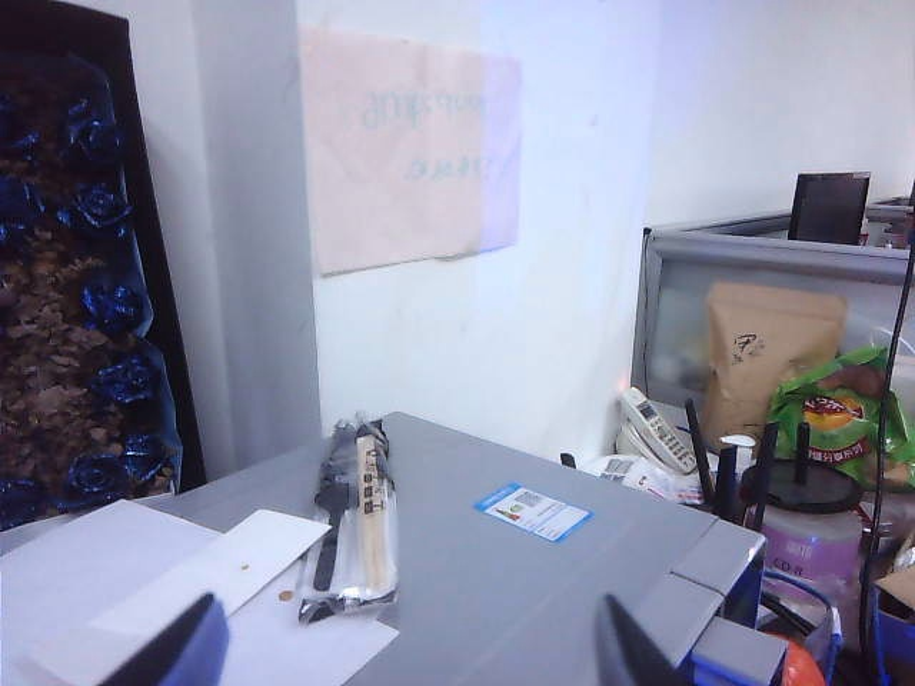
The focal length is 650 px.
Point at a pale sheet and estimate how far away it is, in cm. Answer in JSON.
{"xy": [406, 159], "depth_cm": 64.7}
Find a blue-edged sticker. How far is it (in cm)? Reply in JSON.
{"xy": [532, 512], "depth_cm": 41.3}
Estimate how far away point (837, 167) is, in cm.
205.2
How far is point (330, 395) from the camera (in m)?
0.636
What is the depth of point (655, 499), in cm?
43.2
